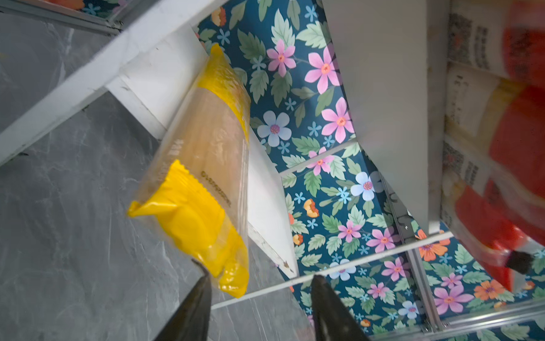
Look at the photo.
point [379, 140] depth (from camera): 27.5 cm
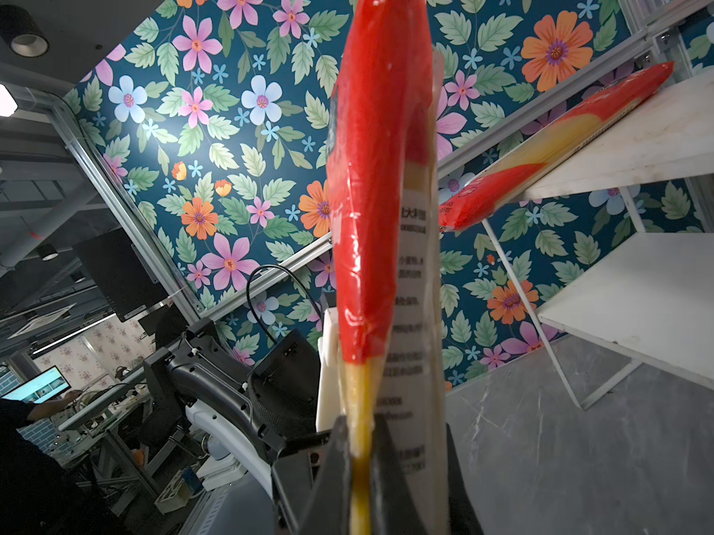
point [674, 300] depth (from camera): 30.7 cm
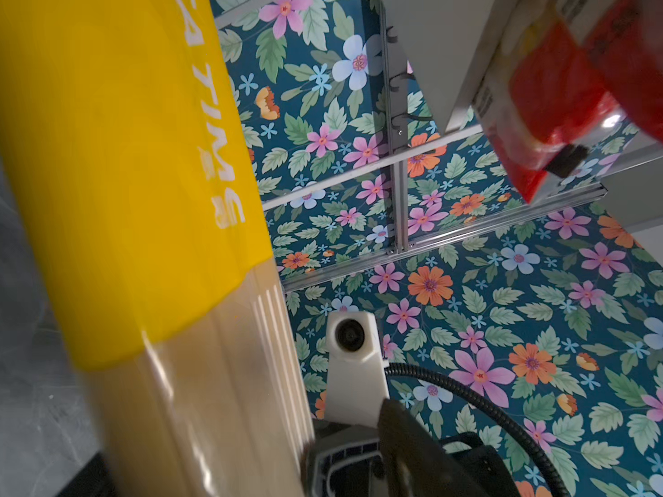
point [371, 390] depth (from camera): 21.7 cm
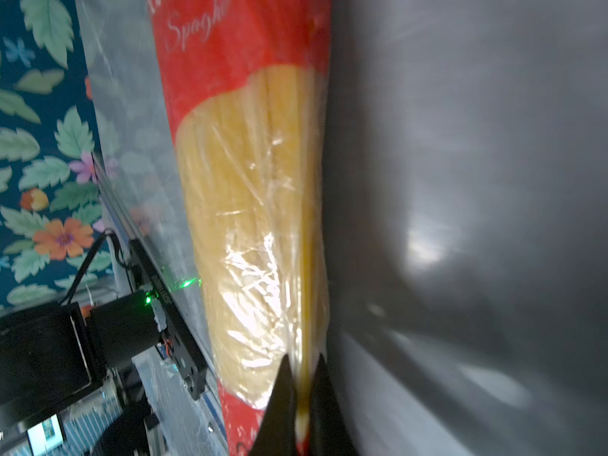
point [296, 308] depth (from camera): 7.8 cm
